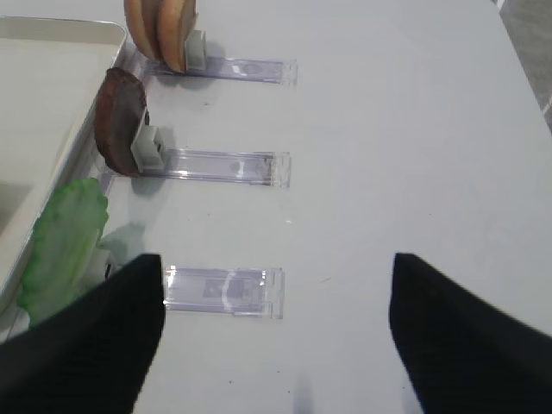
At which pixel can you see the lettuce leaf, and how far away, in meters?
[65, 242], 0.262 meters

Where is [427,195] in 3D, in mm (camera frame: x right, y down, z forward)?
(139, 1, 394)

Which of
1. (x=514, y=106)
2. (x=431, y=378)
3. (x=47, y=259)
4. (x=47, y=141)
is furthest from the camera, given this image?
(x=514, y=106)

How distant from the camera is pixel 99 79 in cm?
44.9

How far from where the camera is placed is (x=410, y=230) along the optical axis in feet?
1.217

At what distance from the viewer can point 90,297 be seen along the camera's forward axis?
91mm

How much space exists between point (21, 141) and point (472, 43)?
20.50 inches

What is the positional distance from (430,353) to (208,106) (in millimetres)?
387

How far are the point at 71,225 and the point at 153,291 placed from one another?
0.184m

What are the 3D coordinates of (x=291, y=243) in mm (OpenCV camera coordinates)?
(11, 42, 355)

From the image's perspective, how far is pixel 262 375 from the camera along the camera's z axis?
0.975 feet

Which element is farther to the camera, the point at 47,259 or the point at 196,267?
the point at 196,267

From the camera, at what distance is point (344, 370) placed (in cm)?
30.2

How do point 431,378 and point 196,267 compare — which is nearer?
point 431,378

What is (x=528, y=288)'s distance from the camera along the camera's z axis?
346 millimetres

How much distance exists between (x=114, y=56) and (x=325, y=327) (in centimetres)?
36.1

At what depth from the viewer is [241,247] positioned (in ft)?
1.150

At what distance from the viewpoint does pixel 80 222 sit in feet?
0.905
